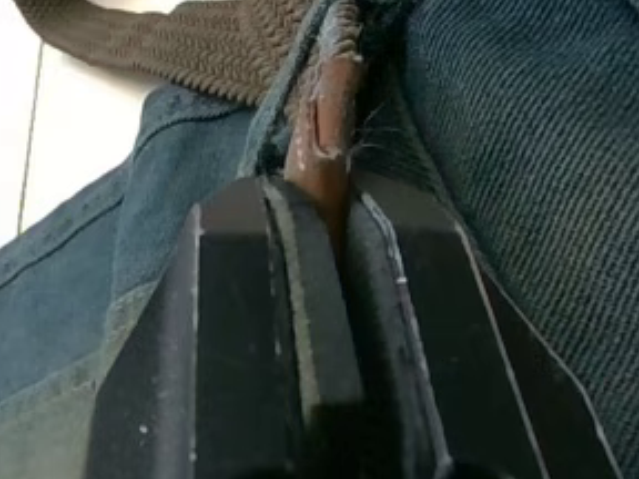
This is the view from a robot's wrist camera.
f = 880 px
> Depth estimate for point (451, 196), please. (Unit: mm)
111
> What's the depth of point (85, 375) in this frame, in mm?
237
> farther from camera: point (367, 27) or point (225, 105)?
point (225, 105)
> Given point (487, 382) and point (145, 187), return the one farther from the camera.
point (145, 187)
> How far is point (12, 473) from me, looking through this camera, in mm?
242
> What is the true 3D distance from point (225, 105) to point (487, 382), in mm?
183
> How far is point (367, 27) to point (145, 187), in mm?
132
